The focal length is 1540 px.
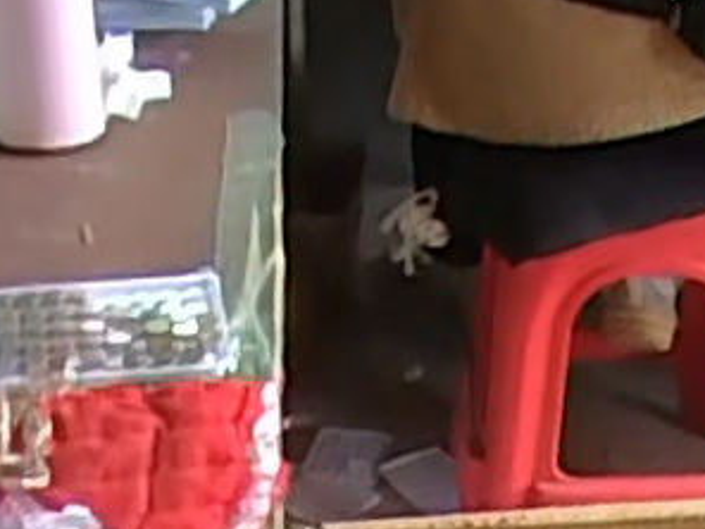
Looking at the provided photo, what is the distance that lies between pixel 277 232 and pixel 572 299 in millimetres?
781

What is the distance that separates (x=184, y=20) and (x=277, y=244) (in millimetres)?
392

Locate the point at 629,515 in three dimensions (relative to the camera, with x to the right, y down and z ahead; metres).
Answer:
(0.171, 0.156, 0.940)

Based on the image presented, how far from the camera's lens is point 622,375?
1964 mm

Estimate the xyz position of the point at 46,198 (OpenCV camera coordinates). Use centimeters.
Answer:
(-16.5, -3.5, 86.2)

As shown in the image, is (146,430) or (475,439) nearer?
(146,430)

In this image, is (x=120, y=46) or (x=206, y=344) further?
(x=120, y=46)

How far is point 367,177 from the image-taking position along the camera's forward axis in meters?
2.393

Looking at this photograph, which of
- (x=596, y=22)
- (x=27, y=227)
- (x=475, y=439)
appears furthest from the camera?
(x=475, y=439)

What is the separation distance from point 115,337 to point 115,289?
1.83 inches

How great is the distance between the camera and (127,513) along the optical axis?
0.551m

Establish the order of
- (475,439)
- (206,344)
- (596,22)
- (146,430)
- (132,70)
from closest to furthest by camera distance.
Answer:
(146,430) < (206,344) < (132,70) < (596,22) < (475,439)

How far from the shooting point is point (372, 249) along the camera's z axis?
2417 mm

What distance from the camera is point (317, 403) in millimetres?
2075

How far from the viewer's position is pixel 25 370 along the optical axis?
656 millimetres

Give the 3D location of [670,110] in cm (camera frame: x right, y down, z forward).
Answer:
(30.6, -14.8, 146.3)

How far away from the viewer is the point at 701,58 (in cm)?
140.7

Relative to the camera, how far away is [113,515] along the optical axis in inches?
21.77

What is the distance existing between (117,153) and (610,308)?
93.4cm

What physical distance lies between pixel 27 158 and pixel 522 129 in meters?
0.693

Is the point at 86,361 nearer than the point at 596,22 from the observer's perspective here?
Yes

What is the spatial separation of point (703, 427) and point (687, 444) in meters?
0.047

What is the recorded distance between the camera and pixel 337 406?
2.089 meters
